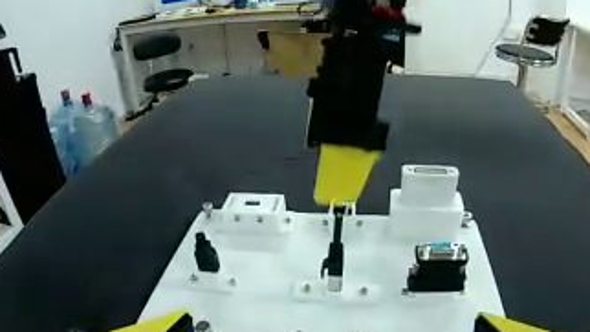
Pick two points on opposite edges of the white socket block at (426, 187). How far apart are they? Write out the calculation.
Physical size: about 4.4 cm
Edge pixels: (402, 187), (457, 187)
Size in the image = 457 - 402 = 55 px
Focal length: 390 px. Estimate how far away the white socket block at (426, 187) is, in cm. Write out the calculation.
Distance from the camera = focal length * physical size / size in the image = 390 * 4.4 / 55 = 31.2 cm
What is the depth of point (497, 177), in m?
0.407
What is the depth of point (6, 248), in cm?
30.1
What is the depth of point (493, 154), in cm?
45.8
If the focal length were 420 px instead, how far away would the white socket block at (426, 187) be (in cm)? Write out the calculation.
Distance from the camera = focal length * physical size / size in the image = 420 * 4.4 / 55 = 33.6 cm
